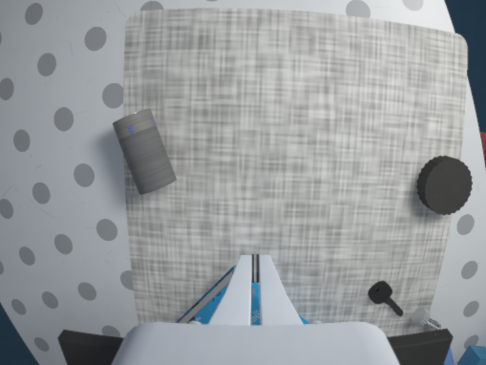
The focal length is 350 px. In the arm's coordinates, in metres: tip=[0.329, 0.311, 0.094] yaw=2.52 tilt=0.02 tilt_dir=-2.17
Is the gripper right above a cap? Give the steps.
Cap: pixel (444, 184)
Going straight down, the gripper lands at: (255, 193)
Error right in the image ≈ 0.165 m
Error up in the image ≈ 0.009 m
Image right, in the arm's axes = (cos(yaw), sin(yaw)) = (cos(2.52), sin(2.52)) = (-0.813, 0.582)
Image up, in the arm's axes = (-sin(yaw), cos(yaw)) = (-0.582, -0.813)
Move = error right · image right + error up · image up = 0.165 · (-0.813, 0.582) + 0.009 · (-0.582, -0.813) = (-0.139, 0.089) m
New position = tip + move = (0.329, 0.311) + (-0.139, 0.089) = (0.190, 0.400) m
Length of the move = √((-0.139)² + 0.089²) = 0.165 m
Lined up (within 0.02 m)? 0.165 ≥ 0.02, so no
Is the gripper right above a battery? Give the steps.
Battery: pixel (144, 151)
Going straight down, the gripper lands at: (255, 193)
Error right in the image ≈ -0.083 m
Error up in the image ≈ 0.040 m
Image right, in the arm's axes = (cos(yaw), sin(yaw)) = (cos(2.52), sin(2.52)) = (-0.813, 0.582)
Image up, in the arm's axes = (-sin(yaw), cos(yaw)) = (-0.582, -0.813)
Move = error right · image right + error up · image up = -0.083 · (-0.813, 0.582) + 0.040 · (-0.582, -0.813) = (0.044, -0.081) m
New position = tip + move = (0.329, 0.311) + (0.044, -0.081) = (0.373, 0.230) m
Length of the move = √(0.044² + (-0.081)²) = 0.092 m
Lined up (within 0.02 m)? 0.092 ≥ 0.02, so no
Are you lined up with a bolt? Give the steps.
Bolt: pixel (423, 318)
Going straight down, the gripper lands at: (255, 193)
Error right in the image ≈ 0.167 m
Error up in the image ≈ -0.128 m
Image right, in the arm's axes = (cos(yaw), sin(yaw)) = (cos(2.52), sin(2.52)) = (-0.813, 0.582)
Image up, in the arm's axes = (-sin(yaw), cos(yaw)) = (-0.582, -0.813)
Move = error right · image right + error up · image up = 0.167 · (-0.813, 0.582) + (-0.128) · (-0.582, -0.813) = (-0.061, 0.201) m
New position = tip + move = (0.329, 0.311) + (-0.061, 0.201) = (0.268, 0.512) m
Length of the move = √((-0.061)² + 0.201²) = 0.210 m
Lined up (within 0.02 m)? 0.210 ≥ 0.02, so no
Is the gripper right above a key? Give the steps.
Key: pixel (384, 296)
Going straight down, the gripper lands at: (255, 193)
Error right in the image ≈ 0.125 m
Error up in the image ≈ -0.106 m
Image right, in the arm's axes = (cos(yaw), sin(yaw)) = (cos(2.52), sin(2.52)) = (-0.813, 0.582)
Image up, in the arm's axes = (-sin(yaw), cos(yaw)) = (-0.582, -0.813)
Move = error right · image right + error up · image up = 0.125 · (-0.813, 0.582) + (-0.106) · (-0.582, -0.813) = (-0.040, 0.159) m
New position = tip + move = (0.329, 0.311) + (-0.040, 0.159) = (0.289, 0.470) m
Length of the move = √((-0.040)² + 0.159²) = 0.164 m
Lined up (within 0.02 m)? 0.164 ≥ 0.02, so no
